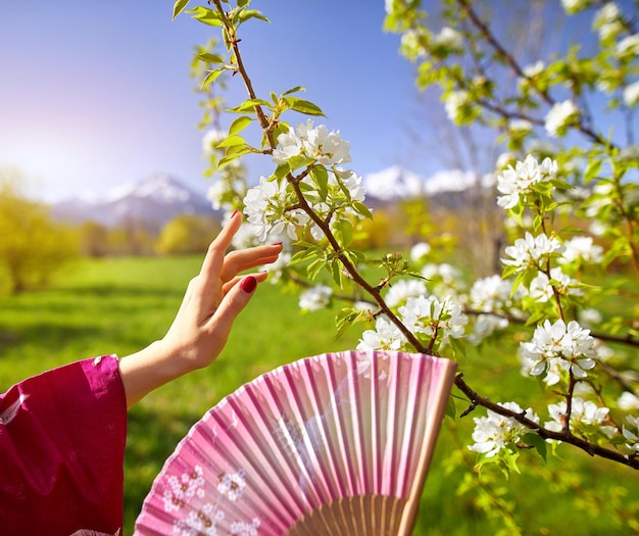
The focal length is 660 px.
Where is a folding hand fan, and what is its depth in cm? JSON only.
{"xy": [309, 449], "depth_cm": 57.1}
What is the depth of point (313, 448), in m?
0.572
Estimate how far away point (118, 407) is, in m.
0.741
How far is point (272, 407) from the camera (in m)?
0.595
